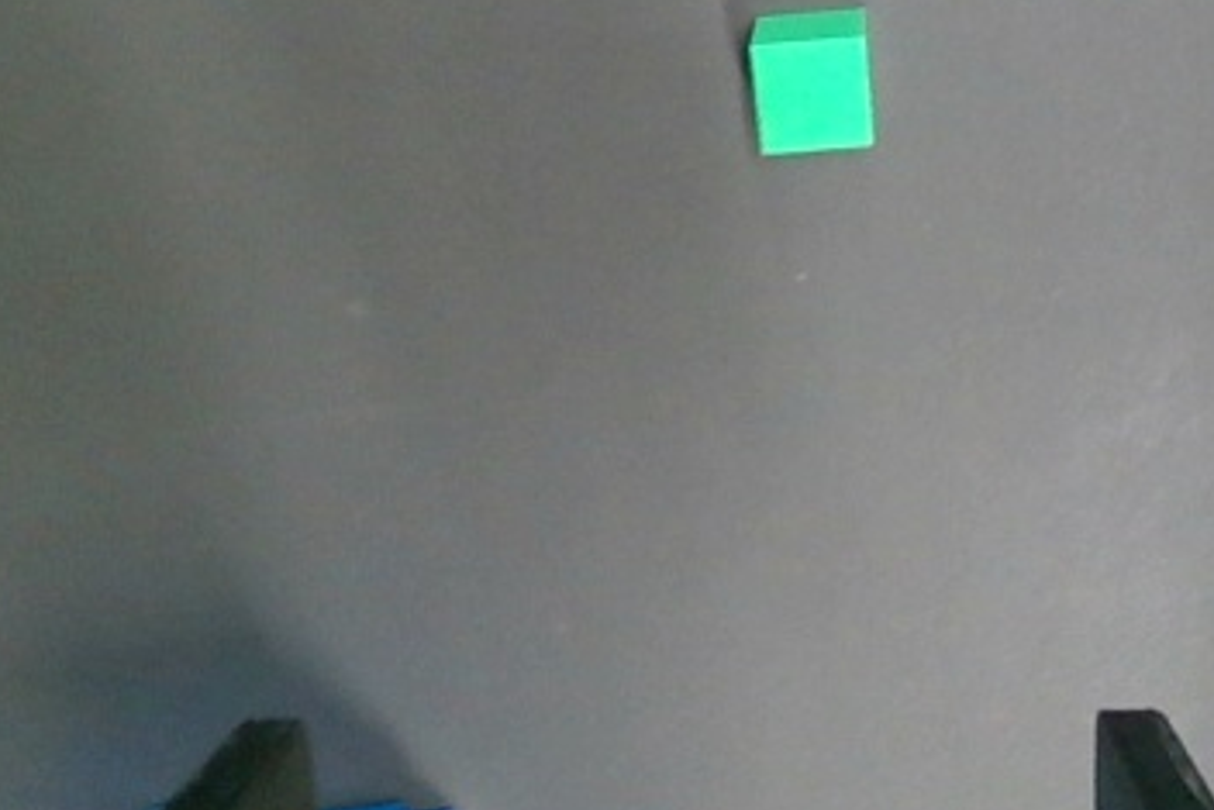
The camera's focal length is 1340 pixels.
<question>Compared to 20 millimeters, is the green cube at (808, 56) wider? True or false?</question>
<answer>true</answer>
